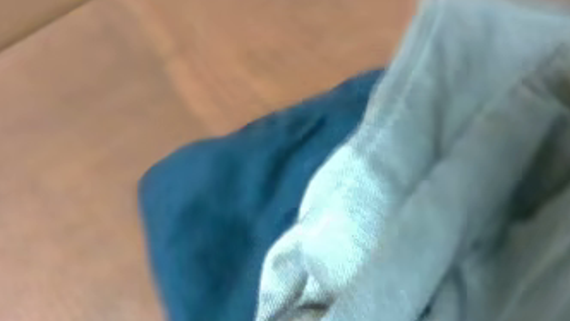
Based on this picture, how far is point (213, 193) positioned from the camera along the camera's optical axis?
0.983ft

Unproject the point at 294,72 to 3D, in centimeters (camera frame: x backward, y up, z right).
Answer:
(-33.9, 5.3, 0.7)

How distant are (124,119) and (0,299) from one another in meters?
0.113

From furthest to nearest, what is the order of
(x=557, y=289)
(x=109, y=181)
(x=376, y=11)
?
(x=376, y=11) > (x=109, y=181) > (x=557, y=289)

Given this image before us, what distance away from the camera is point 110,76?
353mm

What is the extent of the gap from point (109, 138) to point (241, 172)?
8.6 centimetres

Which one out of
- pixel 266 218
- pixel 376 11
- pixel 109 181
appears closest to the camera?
pixel 266 218

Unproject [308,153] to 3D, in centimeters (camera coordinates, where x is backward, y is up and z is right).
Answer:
(-30.5, 0.4, 1.4)

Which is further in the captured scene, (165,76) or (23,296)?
(165,76)

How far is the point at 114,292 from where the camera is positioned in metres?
0.298

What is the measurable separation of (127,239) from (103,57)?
0.120 m

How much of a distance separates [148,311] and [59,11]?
20.7cm

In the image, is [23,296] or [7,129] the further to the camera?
[7,129]

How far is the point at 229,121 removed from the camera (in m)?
0.330

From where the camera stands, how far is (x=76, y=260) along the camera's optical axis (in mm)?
308

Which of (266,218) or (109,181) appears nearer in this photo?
(266,218)

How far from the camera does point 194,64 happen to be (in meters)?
0.350

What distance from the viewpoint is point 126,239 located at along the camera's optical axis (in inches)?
12.16

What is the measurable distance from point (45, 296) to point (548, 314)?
0.800 ft

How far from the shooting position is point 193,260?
28.9 centimetres

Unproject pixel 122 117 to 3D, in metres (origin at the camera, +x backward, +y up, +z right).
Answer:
(-0.340, 0.025, -0.093)

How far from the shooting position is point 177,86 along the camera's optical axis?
34.5cm

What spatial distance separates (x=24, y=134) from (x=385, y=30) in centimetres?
22.2
